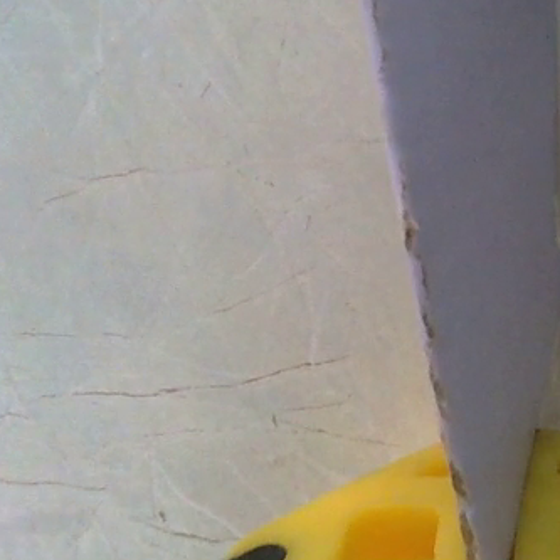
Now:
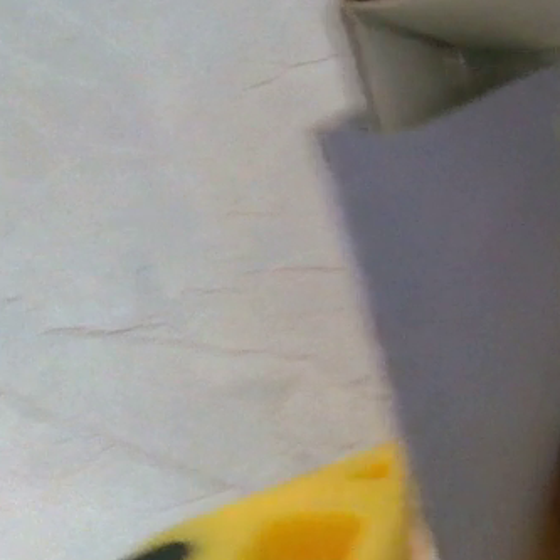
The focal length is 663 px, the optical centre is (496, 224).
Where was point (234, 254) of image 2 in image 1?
[28, 376]
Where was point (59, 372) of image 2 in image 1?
out of view
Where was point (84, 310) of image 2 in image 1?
out of view
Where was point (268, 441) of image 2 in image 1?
out of view
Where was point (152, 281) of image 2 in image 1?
out of view
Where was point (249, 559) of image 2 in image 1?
on the gripper
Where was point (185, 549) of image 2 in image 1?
on the gripper
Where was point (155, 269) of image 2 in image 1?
out of view
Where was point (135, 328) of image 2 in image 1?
out of view
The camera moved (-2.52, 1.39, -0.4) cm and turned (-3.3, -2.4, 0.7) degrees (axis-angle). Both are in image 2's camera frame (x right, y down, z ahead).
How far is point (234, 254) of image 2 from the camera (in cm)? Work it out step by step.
Match in image 1: (28, 376)
Lens distortion: too large to triangulate
Depth by eye ≈ 11.2 cm
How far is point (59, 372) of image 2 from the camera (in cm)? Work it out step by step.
Match in image 1: out of view, so can't triangulate
Depth by eye ≈ 11.8 cm
